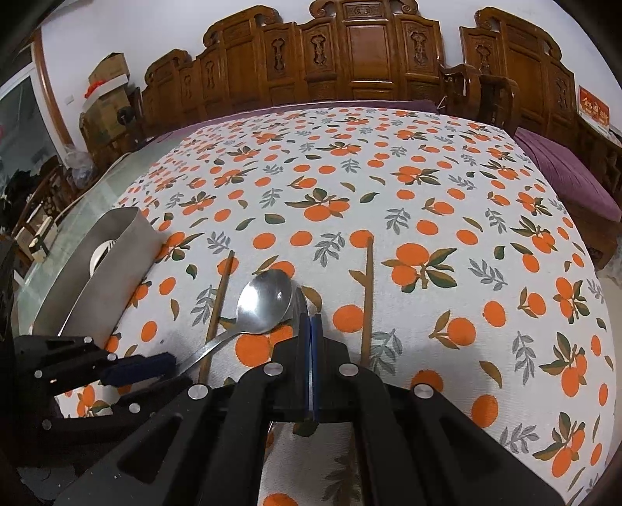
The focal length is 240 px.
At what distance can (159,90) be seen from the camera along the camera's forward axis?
3.877 ft

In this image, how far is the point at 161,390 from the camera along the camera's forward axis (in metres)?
0.110

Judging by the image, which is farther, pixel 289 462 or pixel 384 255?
pixel 384 255

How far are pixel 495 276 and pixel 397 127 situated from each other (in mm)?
329

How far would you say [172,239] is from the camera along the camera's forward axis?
0.811ft

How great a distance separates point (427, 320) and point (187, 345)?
17.4cm

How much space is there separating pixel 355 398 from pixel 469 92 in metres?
0.666

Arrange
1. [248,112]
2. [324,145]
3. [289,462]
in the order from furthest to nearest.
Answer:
[248,112] → [324,145] → [289,462]

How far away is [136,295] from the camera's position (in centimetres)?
20.1

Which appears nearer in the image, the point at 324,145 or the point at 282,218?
the point at 282,218

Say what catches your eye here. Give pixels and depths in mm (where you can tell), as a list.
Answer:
- purple cushion (564, 171)
- white tablecloth (389, 187): 240 mm

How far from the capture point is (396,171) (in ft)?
0.853

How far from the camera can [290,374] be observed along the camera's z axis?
0.080 metres

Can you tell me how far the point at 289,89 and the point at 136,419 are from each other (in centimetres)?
133.7

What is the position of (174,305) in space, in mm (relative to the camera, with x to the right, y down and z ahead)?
(-119, 37, 185)

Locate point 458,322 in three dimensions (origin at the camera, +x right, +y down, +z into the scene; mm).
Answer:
(100, 40, 135)

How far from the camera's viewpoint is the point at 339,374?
77 mm

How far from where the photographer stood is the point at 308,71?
91.2 centimetres
